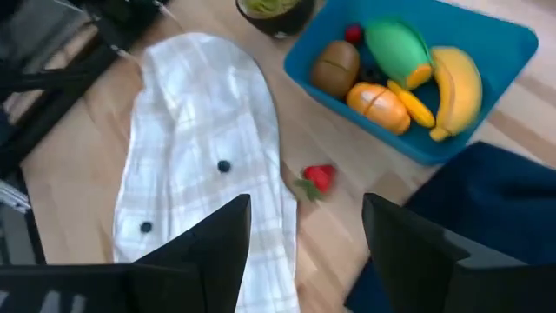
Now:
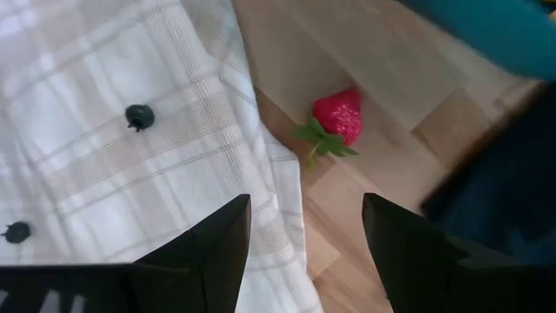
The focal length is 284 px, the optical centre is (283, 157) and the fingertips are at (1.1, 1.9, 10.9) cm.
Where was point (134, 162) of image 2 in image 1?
[215, 190]
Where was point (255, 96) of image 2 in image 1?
[279, 164]
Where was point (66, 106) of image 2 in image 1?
[194, 161]
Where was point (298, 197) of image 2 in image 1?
[293, 222]
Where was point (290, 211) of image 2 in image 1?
[288, 230]
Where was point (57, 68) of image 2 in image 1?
[197, 143]
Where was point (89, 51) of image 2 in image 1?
[211, 137]
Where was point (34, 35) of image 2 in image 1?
[193, 129]
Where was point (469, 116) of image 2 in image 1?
[397, 185]
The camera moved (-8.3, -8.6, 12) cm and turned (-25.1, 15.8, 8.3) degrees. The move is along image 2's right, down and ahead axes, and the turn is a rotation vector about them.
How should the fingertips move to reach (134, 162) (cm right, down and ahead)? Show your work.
Same point in image 1: (215, 190)
Lens distortion: small
Corrected for the turn = (215, 190) rotated by (25.1, -15.8, -8.3) degrees = (115, 76)
Parallax in y = 76 - 162 = -86 px
Pixels from centre = 76 - 157 = -81 px
Depth = (focal length · move down - pixels from centre · move ahead) / parallax = (284 · (-8.6) - (-81) · 12) / (-86) = (-2442.4 - (-972)) / (-86) = -1470.4 / (-86) = 17.1 cm
Right of the camera = (x - centre x) · depth / focal length = (134 - 283) · 17.1 / 284 = -9.0 cm
Down from the camera = (y - centre y) · depth / focal length = (162 - 157) · 17.1 / 284 = 0.3 cm
From the fingertips = (right, down, depth) - fingertips = (-9.0, 0.3, 17.1) - (1.1, 1.9, 10.9) = (-10.1, -1.6, 6.2) cm
Is that point where the fingertips would close? no
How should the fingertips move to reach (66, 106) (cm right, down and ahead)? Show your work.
Same point in image 1: (194, 161)
Lens distortion: small
Corrected for the turn = (194, 161) rotated by (25.1, -15.8, -8.3) degrees = (74, 43)
Parallax in y = 43 - 106 = -63 px
Pixels from centre = 43 - 157 = -114 px
Depth = (focal length · move down - pixels from centre · move ahead) / parallax = (284 · (-8.6) - (-114) · 12) / (-63) = (-2442.4 - (-1368)) / (-63) = -1074.4 / (-63) = 17.1 cm
Right of the camera ≈ -13.3 cm
Down from the camera ≈ -3.1 cm
From the fingertips = (right, down, depth) - fingertips = (-13.3, -3.1, 17.1) - (1.1, 1.9, 10.9) = (-14.4, -5.0, 6.2) cm
Is that point where the fingertips would close? no
